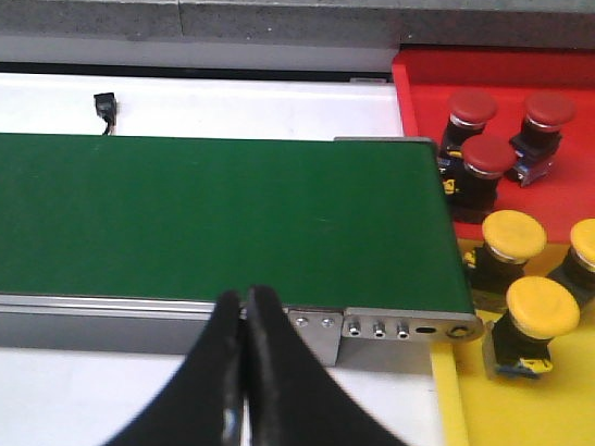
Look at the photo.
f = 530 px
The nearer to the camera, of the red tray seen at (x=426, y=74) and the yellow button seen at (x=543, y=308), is the yellow button.
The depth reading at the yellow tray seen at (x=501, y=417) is 33.7 cm.
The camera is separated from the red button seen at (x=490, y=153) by 39.0 cm.
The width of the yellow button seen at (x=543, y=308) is 3.6 cm.
